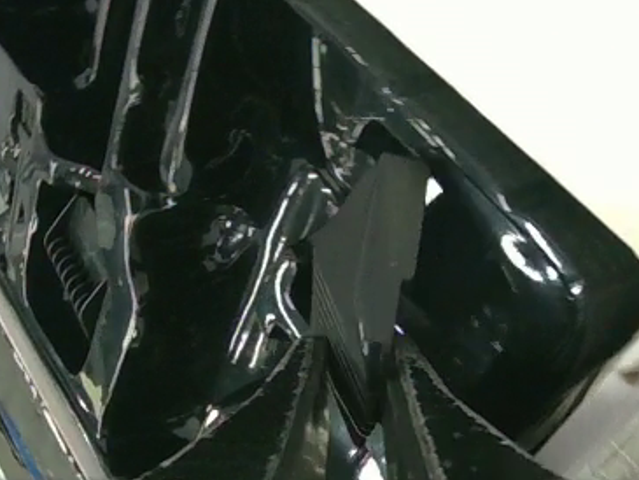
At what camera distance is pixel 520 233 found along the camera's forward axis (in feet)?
0.38

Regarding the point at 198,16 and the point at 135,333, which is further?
the point at 135,333

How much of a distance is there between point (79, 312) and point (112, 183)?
67 millimetres

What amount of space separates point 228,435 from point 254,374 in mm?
118

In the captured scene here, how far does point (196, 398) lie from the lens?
0.785 feet

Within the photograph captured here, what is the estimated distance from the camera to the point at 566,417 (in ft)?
0.41

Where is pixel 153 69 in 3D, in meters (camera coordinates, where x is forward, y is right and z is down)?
(0.206, -0.044, -0.045)

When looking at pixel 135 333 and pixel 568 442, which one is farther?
pixel 135 333

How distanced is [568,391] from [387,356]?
30 mm

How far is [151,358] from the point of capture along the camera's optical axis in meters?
0.23

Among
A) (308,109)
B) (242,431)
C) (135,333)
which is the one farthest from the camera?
(135,333)

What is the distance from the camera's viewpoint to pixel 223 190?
0.669ft

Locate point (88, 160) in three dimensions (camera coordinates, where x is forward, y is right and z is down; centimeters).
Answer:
(26.0, -7.7, -2.7)

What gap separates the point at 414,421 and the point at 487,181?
42 millimetres

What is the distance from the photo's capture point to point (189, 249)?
220 mm

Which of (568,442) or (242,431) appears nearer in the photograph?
(242,431)

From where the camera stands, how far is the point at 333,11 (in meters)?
0.14

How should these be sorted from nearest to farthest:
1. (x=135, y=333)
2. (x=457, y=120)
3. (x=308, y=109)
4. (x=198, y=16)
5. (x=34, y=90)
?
(x=457, y=120) → (x=308, y=109) → (x=198, y=16) → (x=135, y=333) → (x=34, y=90)

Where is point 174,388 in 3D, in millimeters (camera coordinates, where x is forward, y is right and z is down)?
(238, -45, 46)

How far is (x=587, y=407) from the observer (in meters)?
0.13

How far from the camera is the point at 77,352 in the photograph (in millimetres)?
279

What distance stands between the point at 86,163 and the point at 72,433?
0.10 metres

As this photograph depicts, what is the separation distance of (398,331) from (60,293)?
183mm
